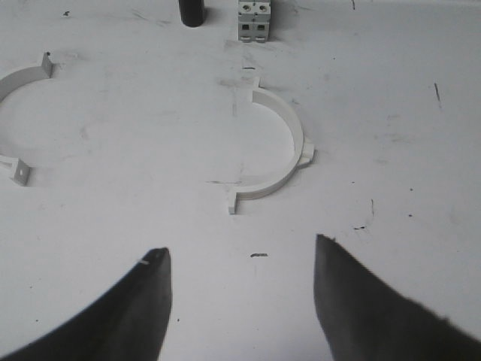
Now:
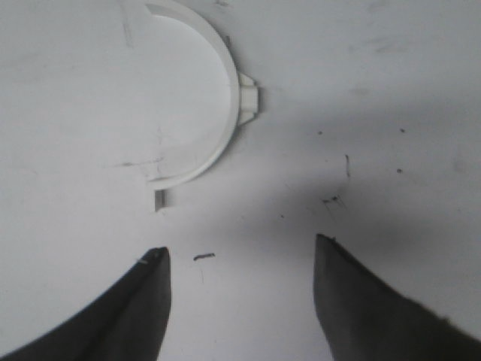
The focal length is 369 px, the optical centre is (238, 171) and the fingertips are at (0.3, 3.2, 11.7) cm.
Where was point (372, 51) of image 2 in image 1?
[389, 140]
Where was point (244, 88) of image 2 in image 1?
[306, 143]
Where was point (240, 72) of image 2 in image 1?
[304, 135]
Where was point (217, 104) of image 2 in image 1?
[283, 156]
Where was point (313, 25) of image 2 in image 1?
[352, 120]
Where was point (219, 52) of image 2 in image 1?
[291, 125]
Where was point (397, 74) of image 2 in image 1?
[406, 155]
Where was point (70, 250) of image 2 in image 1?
[160, 234]
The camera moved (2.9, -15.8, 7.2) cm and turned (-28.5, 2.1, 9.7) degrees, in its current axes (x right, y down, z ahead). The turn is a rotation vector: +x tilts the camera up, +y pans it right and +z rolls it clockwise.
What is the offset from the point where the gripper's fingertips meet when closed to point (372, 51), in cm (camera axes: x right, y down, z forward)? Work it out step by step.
Match in image 1: (389, 140)
Lens distortion: small
Without the rotation = (389, 140) rotated by (28.5, -2.1, -9.7) degrees = (377, -100)
Shift in y = -100 - 51 = -151 px
Pixels from centre = -100 - 171 = -271 px
Depth = (focal length * move down - pixels from centre * move ahead) / shift = (369 * (-15.8) - (-271) * 7.2) / (-151) = (-5830.2 - (-1951.2)) / (-151) = -3879 / (-151) = 25.7 cm
Right of the camera = (x - centre x) * depth / focal length = (372 - 238) * 25.7 / 369 = 9.3 cm
Down from the camera = (y - centre y) * depth / focal length = (51 - 171) * 25.7 / 369 = -8.4 cm
From the fingertips = (right, down, depth) - fingertips = (9.3, -8.4, 25.7) - (0.3, 3.2, 11.7) = (9.0, -11.6, 14.0) cm
Between the fingers? no
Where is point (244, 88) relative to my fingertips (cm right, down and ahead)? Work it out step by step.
Match in image 1: (306, 143)
Lens distortion: small
Without the rotation = (306, 143) rotated by (28.5, -2.1, -9.7) degrees = (279, -79)
Shift in y = -79 - 88 = -167 px
Pixels from centre = -79 - 171 = -250 px
Depth = (focal length * move down - pixels from centre * move ahead) / shift = (369 * (-15.8) - (-250) * 7.2) / (-167) = (-5830.2 - (-1800)) / (-167) = -4030.2 / (-167) = 24.1 cm
Right of the camera = (x - centre x) * depth / focal length = (244 - 238) * 24.1 / 369 = 0.4 cm
Down from the camera = (y - centre y) * depth / focal length = (88 - 171) * 24.1 / 369 = -5.4 cm
From the fingertips = (right, down, depth) - fingertips = (0.4, -5.4, 24.1) - (0.3, 3.2, 11.7) = (0.1, -8.6, 12.4) cm
Between the fingers? no
